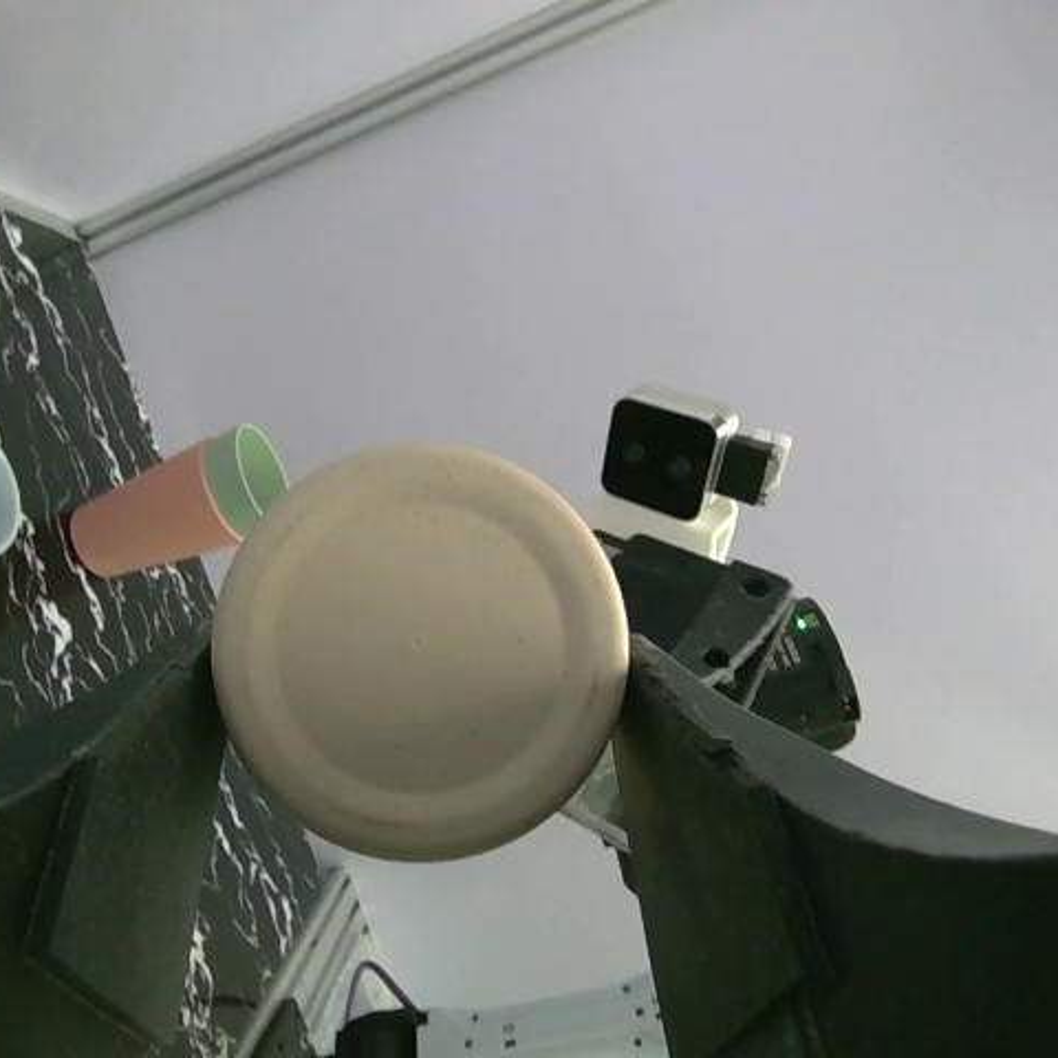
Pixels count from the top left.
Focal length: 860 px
Someone sharing the camera's viewpoint is told to glance toward the tan cup. With 12 o'clock straight ahead, should they glance nearer 9 o'clock or 3 o'clock? Return JSON.
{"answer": "9 o'clock"}
Which direction, right or left, would a camera pan that heads toward the tan cup? Return JSON.
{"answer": "left"}
